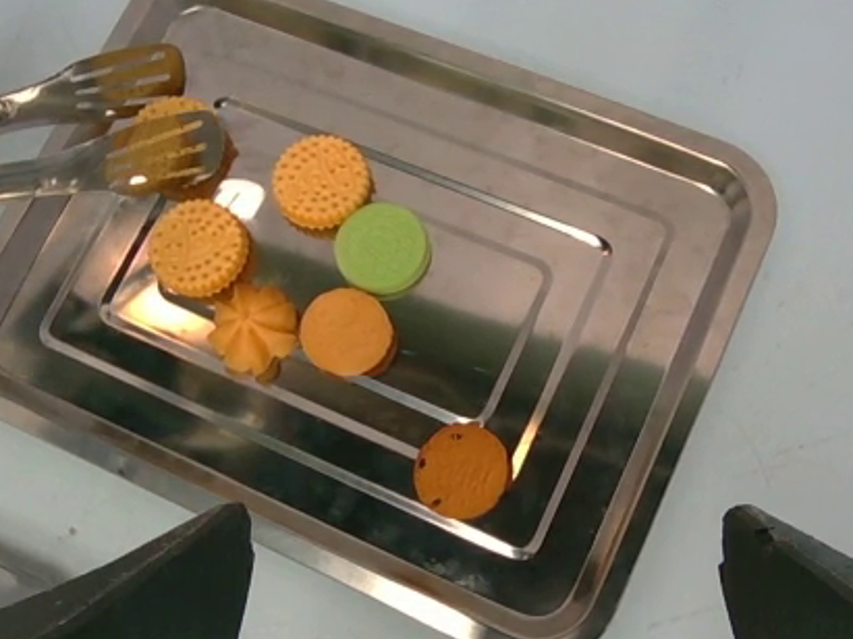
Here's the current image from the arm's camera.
If the orange cookie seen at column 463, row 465 were picked up and set down at the small steel tray seen at column 600, row 233, it would have traveled across the image to the right.
Looking at the image, the small steel tray seen at column 600, row 233 is positioned relative to the orange cookie in this vertical direction: up.
